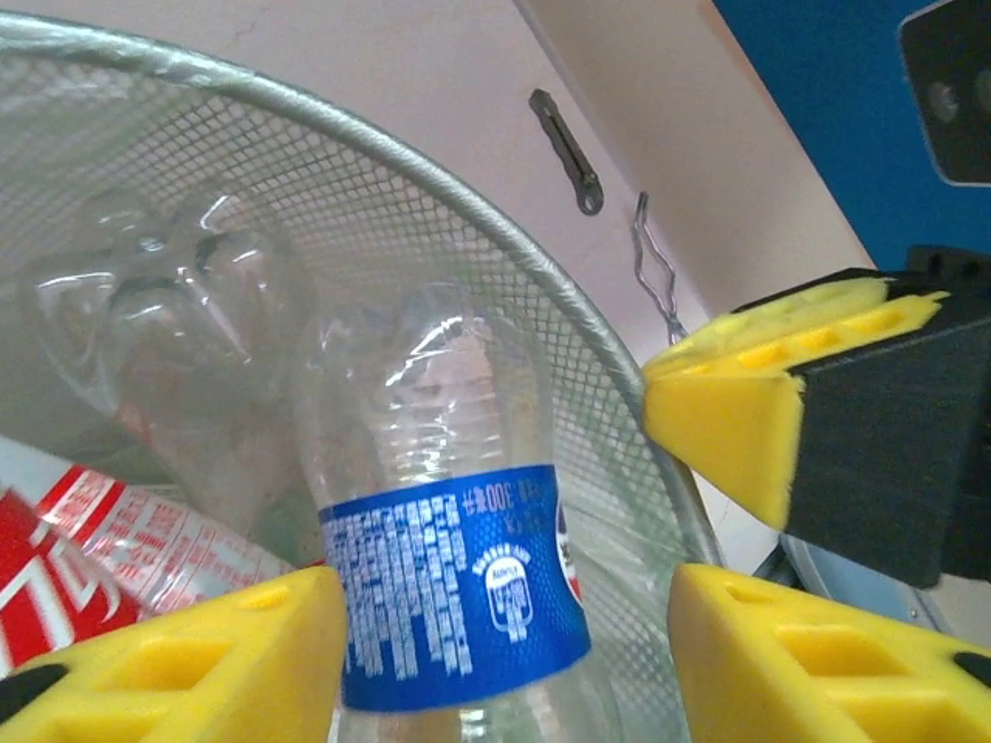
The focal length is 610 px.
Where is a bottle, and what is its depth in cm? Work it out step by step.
Location: (421, 401)
Endpoints: (324, 540), (560, 507)
Size in the image = √((560 − 324)² + (540 − 507)²) = 238 px
Physical size ≈ 5.5 cm
Distance = focal length × physical size / size in the image = 610 × 5.5 / 238 = 14.1 cm
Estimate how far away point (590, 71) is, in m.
0.672
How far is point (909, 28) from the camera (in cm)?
13.7
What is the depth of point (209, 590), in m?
0.148
